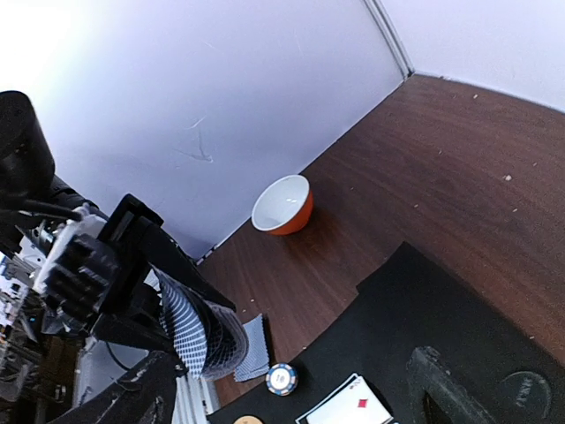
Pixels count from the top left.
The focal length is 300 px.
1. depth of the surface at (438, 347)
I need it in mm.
Its depth is about 266 millimeters.
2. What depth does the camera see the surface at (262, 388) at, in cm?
The surface at (262, 388) sits about 35.3 centimeters away.
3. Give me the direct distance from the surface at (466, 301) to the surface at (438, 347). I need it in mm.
Somewhere around 59 millimeters.
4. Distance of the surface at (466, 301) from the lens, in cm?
27.7 centimeters from the camera.
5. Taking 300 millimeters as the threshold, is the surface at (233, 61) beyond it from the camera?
Yes.
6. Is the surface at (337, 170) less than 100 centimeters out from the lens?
Yes.
